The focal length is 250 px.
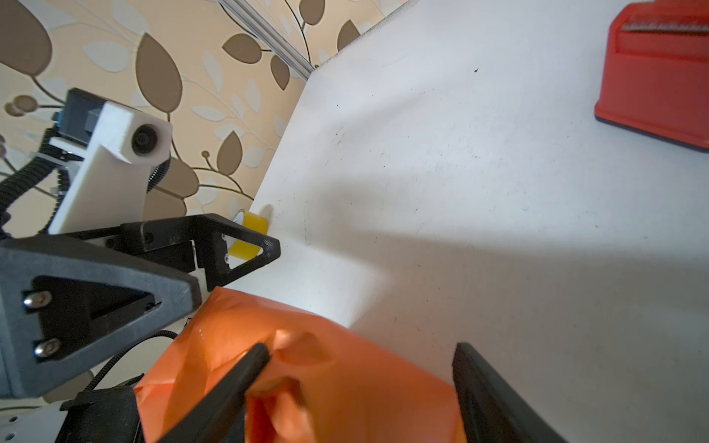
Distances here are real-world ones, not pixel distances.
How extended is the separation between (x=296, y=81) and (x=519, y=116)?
731mm

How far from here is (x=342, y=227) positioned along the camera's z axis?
12.63 inches

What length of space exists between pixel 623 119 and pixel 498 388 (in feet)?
0.559

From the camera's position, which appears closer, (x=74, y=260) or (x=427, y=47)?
(x=74, y=260)

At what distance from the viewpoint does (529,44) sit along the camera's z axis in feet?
0.742

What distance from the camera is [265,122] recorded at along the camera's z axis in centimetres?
71.9

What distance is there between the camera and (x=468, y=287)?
0.180m

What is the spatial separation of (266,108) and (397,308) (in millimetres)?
695

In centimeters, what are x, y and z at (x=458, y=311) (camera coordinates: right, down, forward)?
(6.9, 6.5, 18.0)

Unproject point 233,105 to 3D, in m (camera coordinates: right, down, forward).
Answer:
(-0.347, -0.276, 0.662)

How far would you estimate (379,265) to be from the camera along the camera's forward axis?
0.818ft

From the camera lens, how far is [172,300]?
121 millimetres

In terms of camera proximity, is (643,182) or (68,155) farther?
(68,155)

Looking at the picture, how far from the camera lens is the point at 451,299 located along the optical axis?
0.186 m

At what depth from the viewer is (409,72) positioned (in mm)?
352

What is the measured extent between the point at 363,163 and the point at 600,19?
0.249 metres

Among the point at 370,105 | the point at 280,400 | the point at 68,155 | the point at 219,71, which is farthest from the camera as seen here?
the point at 219,71
